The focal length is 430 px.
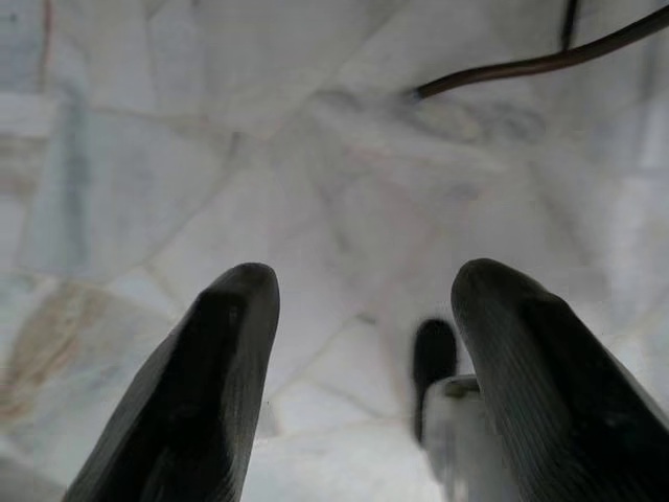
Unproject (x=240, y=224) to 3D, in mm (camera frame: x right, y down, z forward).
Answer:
(-168, -47, 744)

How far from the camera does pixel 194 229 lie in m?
0.763

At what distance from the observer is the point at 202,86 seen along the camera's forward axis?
2.676 ft

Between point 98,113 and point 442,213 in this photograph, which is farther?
point 98,113

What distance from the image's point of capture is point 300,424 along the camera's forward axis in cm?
68.1

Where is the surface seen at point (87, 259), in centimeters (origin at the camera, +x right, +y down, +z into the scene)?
(-46.3, 1.6, 78.5)

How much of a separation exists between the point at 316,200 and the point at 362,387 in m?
0.316

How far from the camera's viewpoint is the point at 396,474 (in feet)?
2.154

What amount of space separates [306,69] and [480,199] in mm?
406

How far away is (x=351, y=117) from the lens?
2.512 ft

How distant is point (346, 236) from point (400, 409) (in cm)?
28.7

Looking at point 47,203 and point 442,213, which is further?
point 47,203

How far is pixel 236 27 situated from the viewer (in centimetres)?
82.9

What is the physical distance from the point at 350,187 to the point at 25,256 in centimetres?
62.9

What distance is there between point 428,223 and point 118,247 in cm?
55.9

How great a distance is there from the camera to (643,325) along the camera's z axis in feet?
2.114

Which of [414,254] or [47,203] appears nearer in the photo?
[414,254]

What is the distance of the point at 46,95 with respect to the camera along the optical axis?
84.2cm

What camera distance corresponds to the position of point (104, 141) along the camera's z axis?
0.820m

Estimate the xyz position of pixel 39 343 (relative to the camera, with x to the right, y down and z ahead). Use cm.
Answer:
(-53.1, 16.4, 75.6)

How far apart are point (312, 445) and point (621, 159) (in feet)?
2.332
